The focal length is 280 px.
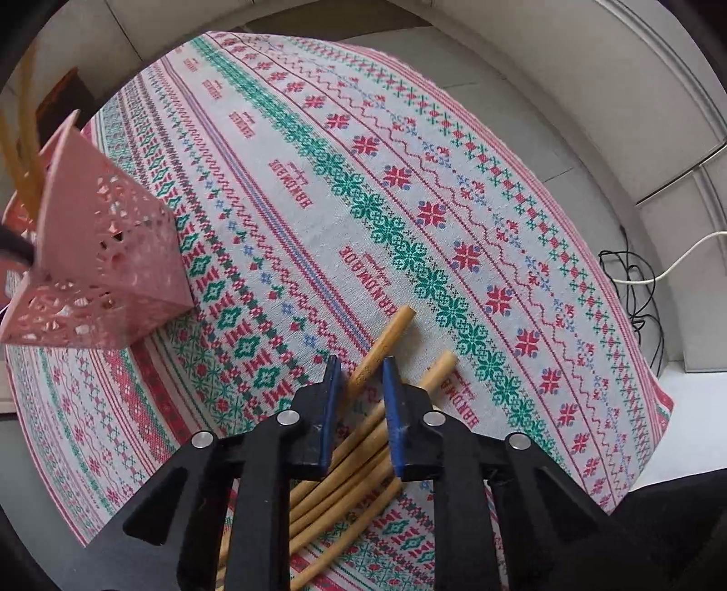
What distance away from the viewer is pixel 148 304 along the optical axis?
96mm

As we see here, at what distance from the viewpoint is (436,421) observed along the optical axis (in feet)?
0.241

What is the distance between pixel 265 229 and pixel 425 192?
87 mm

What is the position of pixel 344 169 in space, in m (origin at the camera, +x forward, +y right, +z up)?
(0.143, -0.011, 0.070)

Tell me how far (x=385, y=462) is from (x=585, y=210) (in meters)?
0.605

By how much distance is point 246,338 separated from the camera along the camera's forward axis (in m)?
0.127

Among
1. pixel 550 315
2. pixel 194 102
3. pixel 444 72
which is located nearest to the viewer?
pixel 550 315

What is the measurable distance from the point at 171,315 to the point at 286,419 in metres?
0.096

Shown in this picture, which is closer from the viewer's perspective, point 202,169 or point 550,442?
point 550,442

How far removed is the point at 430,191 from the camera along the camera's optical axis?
0.141 meters

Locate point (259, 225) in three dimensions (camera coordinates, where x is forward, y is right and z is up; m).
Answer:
(0.137, -0.055, 0.038)

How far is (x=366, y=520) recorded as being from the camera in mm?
110

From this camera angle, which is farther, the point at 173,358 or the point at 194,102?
the point at 194,102

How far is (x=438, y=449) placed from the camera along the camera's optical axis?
0.212 feet

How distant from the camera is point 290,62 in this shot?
165 millimetres

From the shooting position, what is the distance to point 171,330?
0.420 ft

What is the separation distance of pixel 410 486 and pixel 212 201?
0.619 feet

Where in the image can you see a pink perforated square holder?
[108, 254]

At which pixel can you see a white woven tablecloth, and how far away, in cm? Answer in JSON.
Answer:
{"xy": [345, 191], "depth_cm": 14.0}
